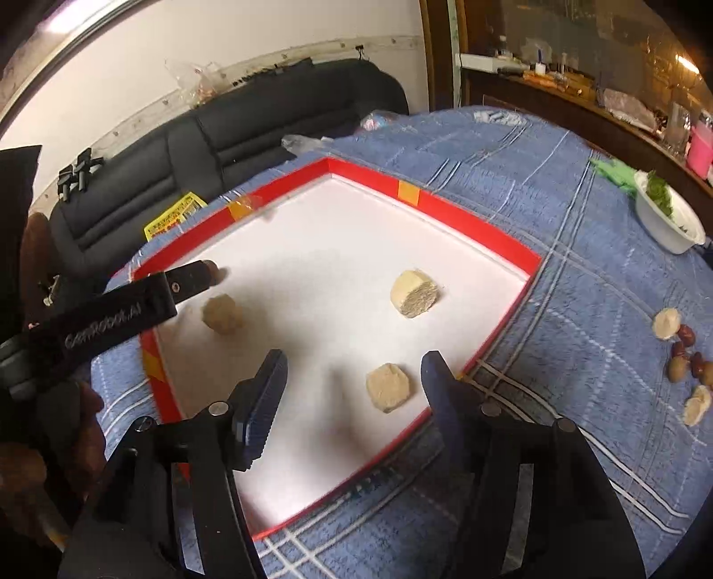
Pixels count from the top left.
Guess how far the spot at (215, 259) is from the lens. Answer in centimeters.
24.4cm.

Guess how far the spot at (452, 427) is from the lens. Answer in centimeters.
7.5cm.

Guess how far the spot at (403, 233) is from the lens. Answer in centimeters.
23.1cm.

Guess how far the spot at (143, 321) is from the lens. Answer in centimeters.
8.4cm.

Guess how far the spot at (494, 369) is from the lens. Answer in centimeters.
14.9cm.

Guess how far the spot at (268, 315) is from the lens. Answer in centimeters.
19.3cm.

